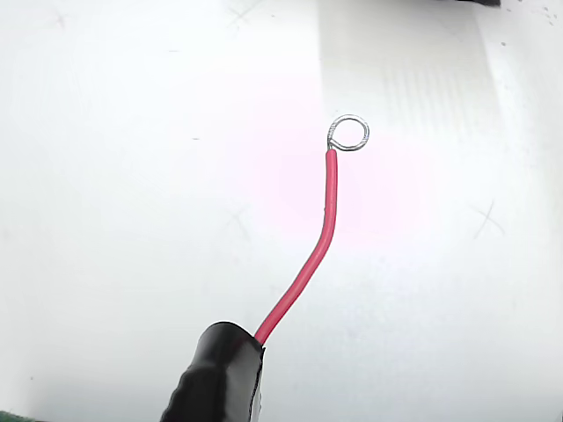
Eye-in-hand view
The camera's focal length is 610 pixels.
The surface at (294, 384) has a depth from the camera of 22.4 centimeters.
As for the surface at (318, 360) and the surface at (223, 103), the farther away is the surface at (223, 103).
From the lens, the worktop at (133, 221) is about 25.1 centimeters away.
